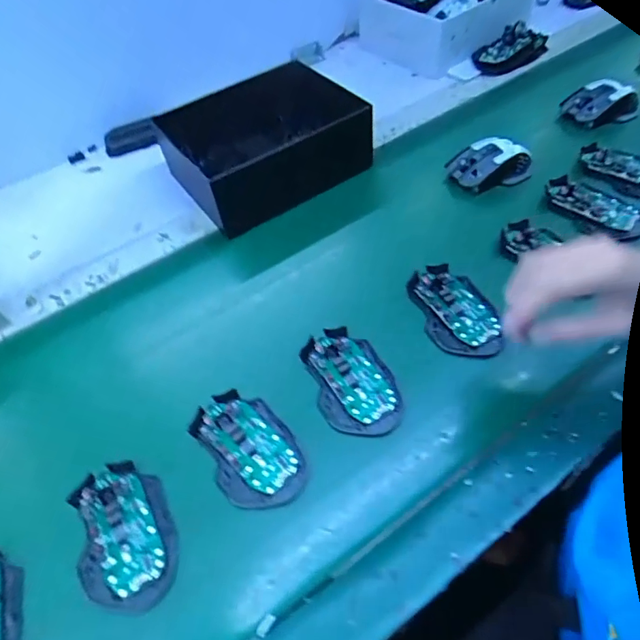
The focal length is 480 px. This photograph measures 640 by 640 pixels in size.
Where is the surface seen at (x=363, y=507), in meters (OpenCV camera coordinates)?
(0.036, 0.153, 0.390)

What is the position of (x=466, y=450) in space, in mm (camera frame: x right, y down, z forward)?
(126, 113, 413)

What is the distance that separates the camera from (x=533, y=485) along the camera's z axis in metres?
0.390

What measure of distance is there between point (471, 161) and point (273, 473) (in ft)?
1.457

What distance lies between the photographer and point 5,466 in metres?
0.518

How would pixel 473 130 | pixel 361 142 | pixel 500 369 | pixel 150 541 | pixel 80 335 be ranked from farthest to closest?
pixel 473 130 → pixel 361 142 → pixel 80 335 → pixel 500 369 → pixel 150 541

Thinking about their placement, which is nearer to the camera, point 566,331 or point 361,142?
point 566,331

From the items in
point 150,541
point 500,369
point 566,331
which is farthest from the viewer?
point 500,369

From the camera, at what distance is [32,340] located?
53.4 cm

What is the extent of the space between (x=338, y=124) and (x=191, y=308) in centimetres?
28.1

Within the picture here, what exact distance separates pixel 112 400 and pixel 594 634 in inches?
19.81

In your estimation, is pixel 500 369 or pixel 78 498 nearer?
pixel 78 498

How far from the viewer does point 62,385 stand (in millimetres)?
541

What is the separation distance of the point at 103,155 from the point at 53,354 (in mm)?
336

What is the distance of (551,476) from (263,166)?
425 millimetres

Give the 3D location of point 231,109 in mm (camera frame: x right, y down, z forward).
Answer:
(-125, -298, 676)

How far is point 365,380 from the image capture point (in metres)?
0.449

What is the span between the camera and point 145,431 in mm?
580

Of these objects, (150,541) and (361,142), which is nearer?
(150,541)

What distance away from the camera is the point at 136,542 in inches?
14.90

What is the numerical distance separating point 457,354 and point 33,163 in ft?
2.193

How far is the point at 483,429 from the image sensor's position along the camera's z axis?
1.406 feet

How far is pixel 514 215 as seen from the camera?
1.963ft
